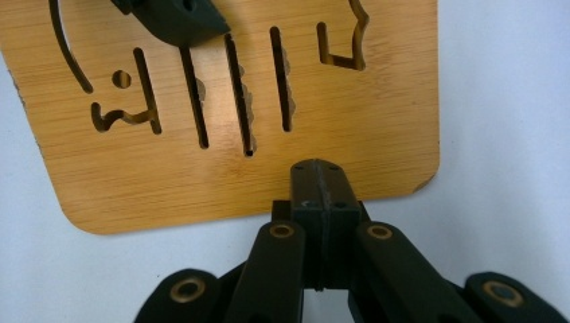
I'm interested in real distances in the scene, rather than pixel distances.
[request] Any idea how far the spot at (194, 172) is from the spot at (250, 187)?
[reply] About 2.0 centimetres.
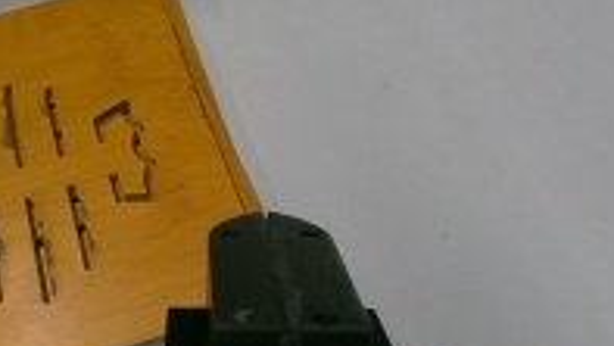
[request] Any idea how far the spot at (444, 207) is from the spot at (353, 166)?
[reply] About 3.4 centimetres.
